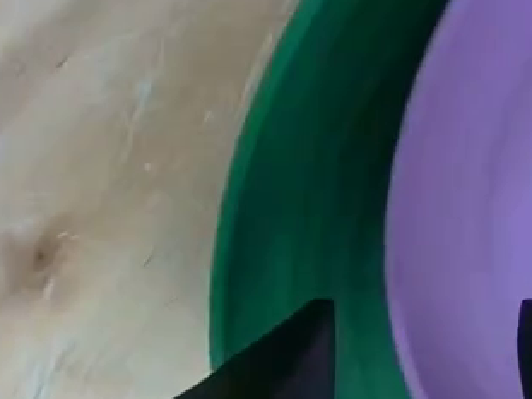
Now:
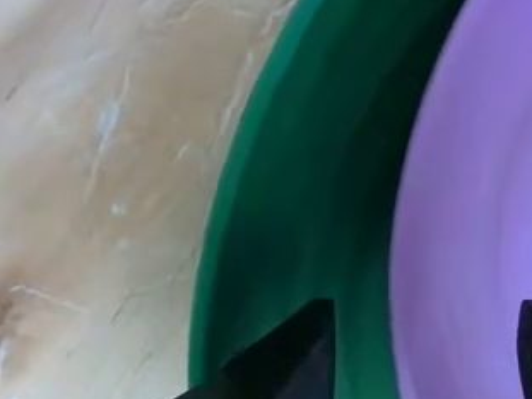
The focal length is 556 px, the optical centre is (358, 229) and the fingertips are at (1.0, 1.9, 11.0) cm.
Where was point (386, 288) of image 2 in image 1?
[382, 262]
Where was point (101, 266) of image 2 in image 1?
[136, 216]
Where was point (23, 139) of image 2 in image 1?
[71, 102]
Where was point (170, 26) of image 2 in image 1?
[199, 6]
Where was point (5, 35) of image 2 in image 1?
[59, 10]
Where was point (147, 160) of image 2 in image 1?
[177, 124]
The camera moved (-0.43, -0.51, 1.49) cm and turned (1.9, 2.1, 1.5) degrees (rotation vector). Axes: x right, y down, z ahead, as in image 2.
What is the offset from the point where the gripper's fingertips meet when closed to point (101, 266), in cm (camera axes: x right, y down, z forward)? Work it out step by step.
In image 1: (136, 216)
Lens distortion: small
Without the rotation = (136, 216) rotated by (-1.9, -2.1, -1.5) degrees = (112, 241)
Parallax in y = 241 - 266 = -25 px
Pixels from centre = 241 - 229 = 12 px
Depth = (focal length × move down - pixels from centre × move ahead) / parallax = (556 × (-0.51) - 12 × 1.49) / (-25) = (-283.56 - 17.88) / (-25) = -301.44 / (-25) = 12.1 cm
Right of the camera = (x - centre x) × depth / focal length = (101 - 358) × 12.1 / 556 = -5.6 cm
Down from the camera = (y - centre y) × depth / focal length = (266 - 229) × 12.1 / 556 = 0.8 cm
Offset = (right, down, depth) - fingertips = (-5.6, 0.8, 12.1) - (1.0, 1.9, 11.0) = (-6.6, -1.1, 1.1) cm
Between the fingers? no
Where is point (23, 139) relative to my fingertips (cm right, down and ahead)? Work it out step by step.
In image 1: (71, 102)
Lens distortion: small
Without the rotation = (71, 102) rotated by (-1.9, -2.1, -1.5) degrees = (44, 127)
Parallax in x = 44 - 23 = 21 px
Pixels from centre = 44 - 358 = -314 px
Depth = (focal length × move right - pixels from centre × move ahead) / parallax = (556 × (-0.43) - (-314) × 1.49) / 21 = (-239.08 - (-467.86)) / 21 = 228.78 / 21 = 10.9 cm
Right of the camera = (x - centre x) × depth / focal length = (23 - 358) × 10.9 / 556 = -6.6 cm
Down from the camera = (y - centre y) × depth / focal length = (139 - 229) × 10.9 / 556 = -1.8 cm
Offset = (right, down, depth) - fingertips = (-6.6, -1.8, 10.9) - (1.0, 1.9, 11.0) = (-7.6, -3.7, -0.1) cm
Between the fingers? no
